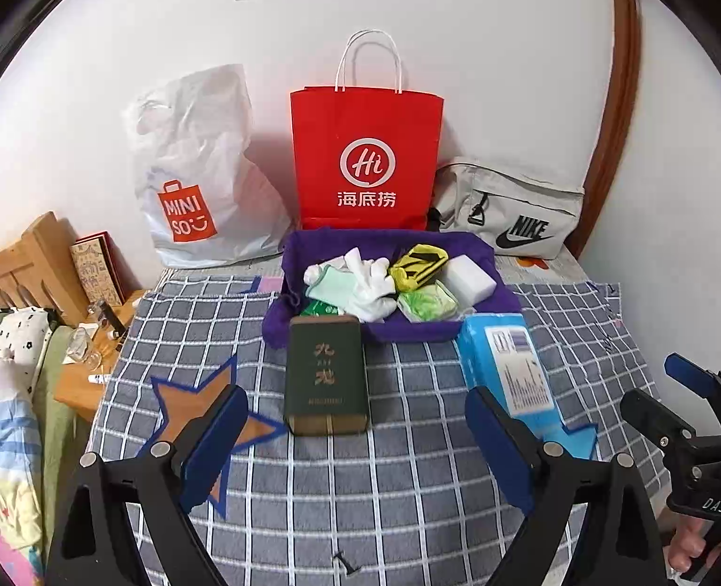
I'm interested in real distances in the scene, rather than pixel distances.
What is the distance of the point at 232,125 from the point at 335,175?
7.15 inches

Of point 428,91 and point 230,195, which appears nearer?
point 230,195

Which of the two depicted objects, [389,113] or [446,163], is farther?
[446,163]

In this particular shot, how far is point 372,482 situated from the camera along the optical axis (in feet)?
0.804

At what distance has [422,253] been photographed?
17.93 inches

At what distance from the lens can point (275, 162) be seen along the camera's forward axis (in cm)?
50.9

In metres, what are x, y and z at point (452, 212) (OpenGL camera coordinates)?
(0.172, 0.152, -0.514)

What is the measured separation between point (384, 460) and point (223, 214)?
37.6 centimetres

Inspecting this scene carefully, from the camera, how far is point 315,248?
0.482 meters

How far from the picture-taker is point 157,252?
44.6 cm

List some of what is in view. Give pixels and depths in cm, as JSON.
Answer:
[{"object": "fuzzy purple tray", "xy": [278, 324], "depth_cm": 33.8}, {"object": "checked cloth", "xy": [408, 477], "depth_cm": 25.0}, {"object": "squishy white block", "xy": [470, 278], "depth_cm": 42.3}]

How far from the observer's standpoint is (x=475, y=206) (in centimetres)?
48.3

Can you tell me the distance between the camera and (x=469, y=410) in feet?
0.344

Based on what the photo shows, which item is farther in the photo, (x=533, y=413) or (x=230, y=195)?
(x=230, y=195)

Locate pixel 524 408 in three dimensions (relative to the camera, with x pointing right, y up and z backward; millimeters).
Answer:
(171, -117, -249)

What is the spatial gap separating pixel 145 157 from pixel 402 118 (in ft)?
1.232

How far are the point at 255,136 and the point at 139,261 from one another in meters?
0.473

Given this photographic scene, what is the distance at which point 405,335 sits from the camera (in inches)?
13.99
